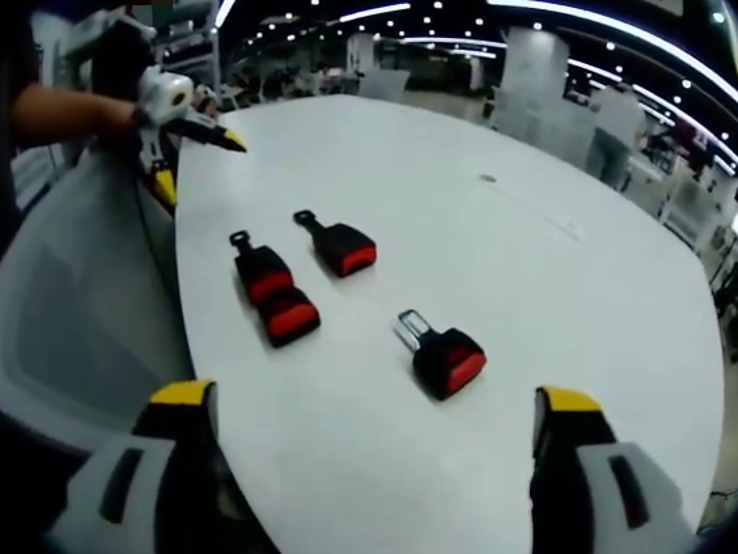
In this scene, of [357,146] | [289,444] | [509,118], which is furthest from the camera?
[509,118]

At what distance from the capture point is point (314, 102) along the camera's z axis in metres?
1.42

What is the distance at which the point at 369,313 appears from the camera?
27.1 centimetres

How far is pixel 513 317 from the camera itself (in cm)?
26.9

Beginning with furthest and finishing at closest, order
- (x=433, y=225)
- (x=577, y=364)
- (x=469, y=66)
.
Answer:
(x=469, y=66) → (x=433, y=225) → (x=577, y=364)

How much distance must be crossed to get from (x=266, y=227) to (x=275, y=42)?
5.49m

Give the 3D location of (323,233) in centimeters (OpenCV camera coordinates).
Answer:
(-5.4, -5.2, 32.6)

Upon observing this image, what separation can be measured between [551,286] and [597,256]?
0.18 metres

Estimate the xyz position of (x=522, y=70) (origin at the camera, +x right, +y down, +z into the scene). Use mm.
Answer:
(2338, -3081, 2798)

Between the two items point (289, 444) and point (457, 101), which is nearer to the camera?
point (289, 444)

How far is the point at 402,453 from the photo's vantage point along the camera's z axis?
0.564 feet

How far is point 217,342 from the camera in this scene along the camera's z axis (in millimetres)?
234

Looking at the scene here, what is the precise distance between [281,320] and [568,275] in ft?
1.23

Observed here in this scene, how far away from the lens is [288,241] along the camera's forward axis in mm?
354

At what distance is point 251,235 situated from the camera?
0.36 m

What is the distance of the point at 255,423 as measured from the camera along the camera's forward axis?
7.16 inches

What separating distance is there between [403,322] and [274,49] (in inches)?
222.75

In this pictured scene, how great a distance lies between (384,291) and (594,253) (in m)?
0.40

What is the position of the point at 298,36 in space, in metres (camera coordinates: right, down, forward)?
(-1.309, -4.531, 3.610)

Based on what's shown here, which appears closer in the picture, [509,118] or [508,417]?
[508,417]

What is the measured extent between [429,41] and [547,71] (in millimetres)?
2470

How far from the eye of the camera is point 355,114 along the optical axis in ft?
3.49

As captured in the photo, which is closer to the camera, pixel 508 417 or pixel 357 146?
pixel 508 417
